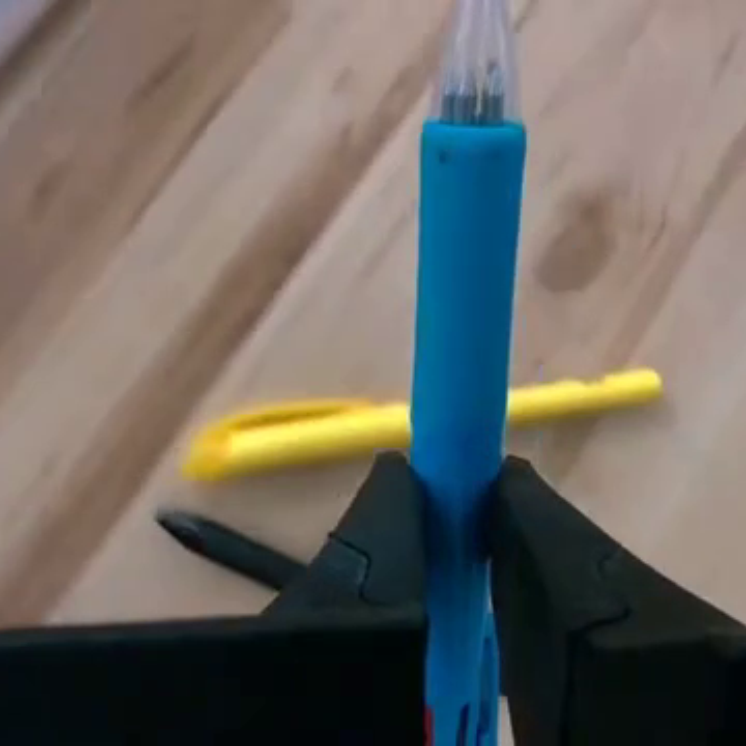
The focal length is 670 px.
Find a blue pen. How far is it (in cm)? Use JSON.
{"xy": [467, 311], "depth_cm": 8.6}
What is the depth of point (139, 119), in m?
0.19
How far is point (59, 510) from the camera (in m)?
0.18
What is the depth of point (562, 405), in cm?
19.5
